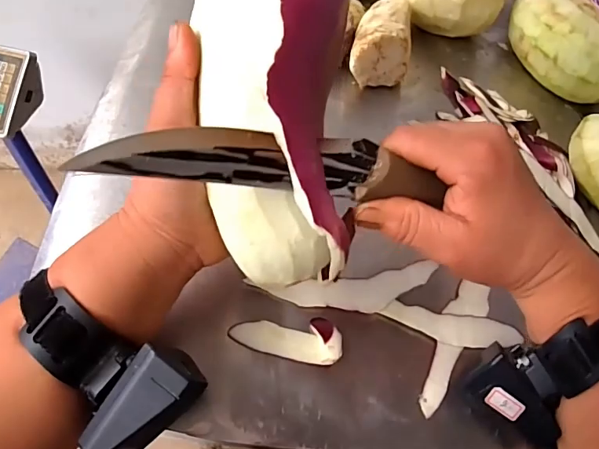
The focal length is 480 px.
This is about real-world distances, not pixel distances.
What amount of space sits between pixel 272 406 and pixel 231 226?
0.380ft

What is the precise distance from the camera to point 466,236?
21.6cm

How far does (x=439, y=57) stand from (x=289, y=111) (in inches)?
13.11

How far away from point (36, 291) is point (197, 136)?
11.7cm

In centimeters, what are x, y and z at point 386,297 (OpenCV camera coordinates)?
(5.7, 4.7, 30.8)

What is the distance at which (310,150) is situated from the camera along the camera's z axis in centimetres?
21.2

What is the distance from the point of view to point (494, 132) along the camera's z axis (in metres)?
0.217

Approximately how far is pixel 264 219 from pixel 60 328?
0.108 meters

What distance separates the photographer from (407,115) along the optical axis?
0.418m

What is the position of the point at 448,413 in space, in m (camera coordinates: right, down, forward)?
(0.096, 0.114, 0.272)

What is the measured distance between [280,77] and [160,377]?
0.146 metres

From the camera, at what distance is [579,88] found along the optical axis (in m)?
0.429

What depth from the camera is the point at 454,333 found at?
0.296 metres

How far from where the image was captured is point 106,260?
22.0cm

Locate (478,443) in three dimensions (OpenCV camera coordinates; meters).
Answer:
(0.115, 0.132, 0.262)

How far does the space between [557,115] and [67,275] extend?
0.475m

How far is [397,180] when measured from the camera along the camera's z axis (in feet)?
0.748

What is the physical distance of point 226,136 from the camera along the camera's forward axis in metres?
0.193
